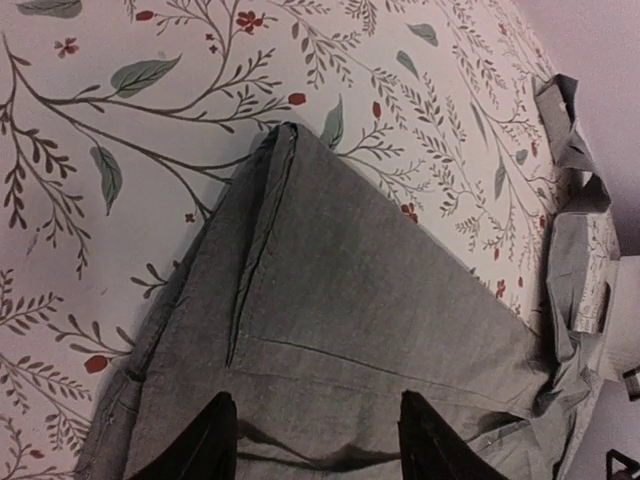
Let me check the distance from the surface at (269,157) to the surface at (144,331). Use m.
Answer:
approximately 0.093 m
Depth of the surface at (291,196) from the viewer? Use m.
Answer:
approximately 0.152 m
How far is the surface at (513,161) located from the surface at (291,196)? Use m.
Answer:
approximately 0.221 m
the surface at (463,46) further than 0.5 m from cam
Answer:
no
i need the depth for the surface at (144,331)
Use m.
Answer:
approximately 0.125 m
For this image, determine the depth of the surface at (513,161). Use m.
Answer:
approximately 0.263 m
